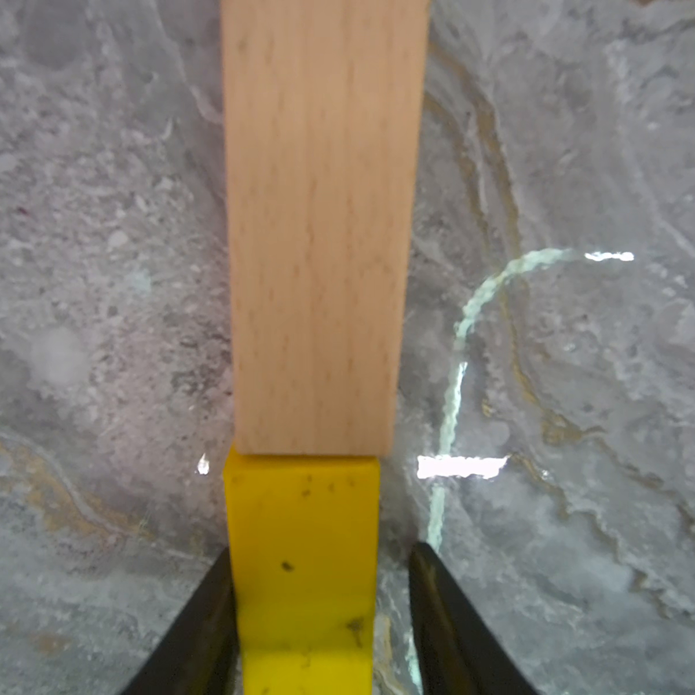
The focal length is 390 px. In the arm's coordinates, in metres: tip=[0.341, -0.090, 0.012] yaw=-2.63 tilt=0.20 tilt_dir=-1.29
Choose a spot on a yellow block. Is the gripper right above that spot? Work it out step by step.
Yellow block: pixel (303, 503)
Where the gripper would land: (328, 561)
Error right in the picture: about -0.005 m
Error up in the picture: about 0.026 m
Picture right, in the arm's axes = (cos(yaw), sin(yaw)) = (cos(-2.63), sin(-2.63)) = (-0.872, -0.490)
Picture up, in the arm's axes = (-sin(yaw), cos(yaw)) = (0.490, -0.872)
Move = error right * picture right + error up * picture up = -0.005 * (-0.872, -0.490) + 0.026 * (0.490, -0.872) = (0.017, -0.020) m
Target = tip + move = (0.341, -0.090) + (0.017, -0.020) = (0.358, -0.110) m
Length of the move = sqrt(0.017^2 + (-0.020)^2) = 0.026 m
Lined up (within 0.02 m)? 0.026 >= 0.02, so no
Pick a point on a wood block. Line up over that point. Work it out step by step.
Wood block: pixel (322, 63)
Where the gripper would land: (328, 561)
Error right in the picture: about -0.001 m
Error up in the picture: about 0.095 m
Picture right, in the arm's axes = (cos(yaw), sin(yaw)) = (cos(-2.63), sin(-2.63)) = (-0.872, -0.490)
Picture up, in the arm's axes = (-sin(yaw), cos(yaw)) = (0.490, -0.872)
Move = error right * picture right + error up * picture up = -0.001 * (-0.872, -0.490) + 0.095 * (0.490, -0.872) = (0.047, -0.082) m
Target = tip + move = (0.341, -0.090) + (0.047, -0.082) = (0.388, -0.172) m
Length of the move = sqrt(0.047^2 + (-0.082)^2) = 0.095 m
Lined up before moving (within 0.02 m)? 0.095 >= 0.02, so no
